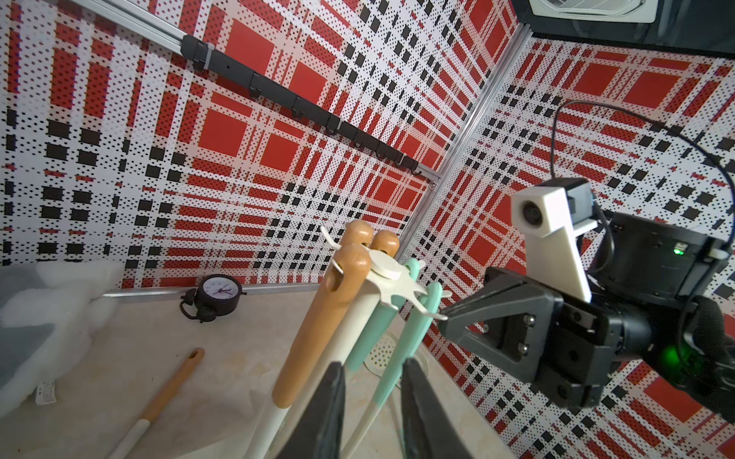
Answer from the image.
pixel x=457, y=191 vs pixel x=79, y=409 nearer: pixel x=79, y=409
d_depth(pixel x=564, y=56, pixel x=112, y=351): 311 mm
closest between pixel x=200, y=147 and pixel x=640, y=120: pixel x=200, y=147
